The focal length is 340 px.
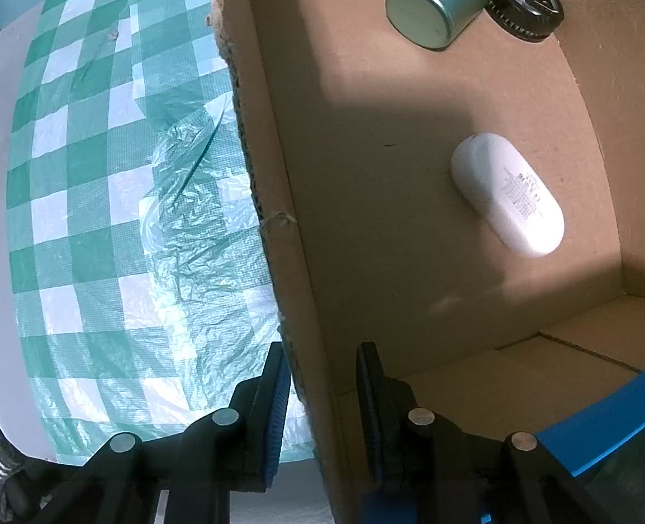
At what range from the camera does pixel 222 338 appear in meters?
0.17

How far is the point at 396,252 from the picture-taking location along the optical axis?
17.4cm

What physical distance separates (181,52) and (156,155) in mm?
69

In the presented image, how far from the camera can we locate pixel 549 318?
17.7 centimetres

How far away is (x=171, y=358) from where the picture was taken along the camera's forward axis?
174 mm

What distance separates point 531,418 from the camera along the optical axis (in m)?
0.10

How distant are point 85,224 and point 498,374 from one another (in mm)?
241

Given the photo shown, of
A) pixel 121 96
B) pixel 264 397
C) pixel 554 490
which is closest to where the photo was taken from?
pixel 554 490

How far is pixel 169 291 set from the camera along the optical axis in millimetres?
173

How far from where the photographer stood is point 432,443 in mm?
66

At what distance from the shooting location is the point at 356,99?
17.2cm

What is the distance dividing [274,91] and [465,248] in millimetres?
135

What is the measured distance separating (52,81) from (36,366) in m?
0.21

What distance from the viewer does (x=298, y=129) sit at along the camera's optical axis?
0.17 meters

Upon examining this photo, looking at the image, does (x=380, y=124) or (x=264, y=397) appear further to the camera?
(x=380, y=124)

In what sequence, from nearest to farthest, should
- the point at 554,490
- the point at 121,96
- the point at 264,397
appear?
the point at 554,490, the point at 264,397, the point at 121,96

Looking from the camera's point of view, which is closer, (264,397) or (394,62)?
(264,397)

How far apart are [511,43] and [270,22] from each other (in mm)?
162

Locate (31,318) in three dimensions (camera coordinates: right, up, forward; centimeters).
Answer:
(-19.9, -3.9, 17.0)

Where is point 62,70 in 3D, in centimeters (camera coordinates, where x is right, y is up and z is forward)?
(-18.8, 13.9, 16.6)

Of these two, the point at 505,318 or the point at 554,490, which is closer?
the point at 554,490

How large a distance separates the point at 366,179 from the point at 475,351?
0.11m

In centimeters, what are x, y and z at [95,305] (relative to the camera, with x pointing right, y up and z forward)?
(-13.5, -2.6, 17.2)
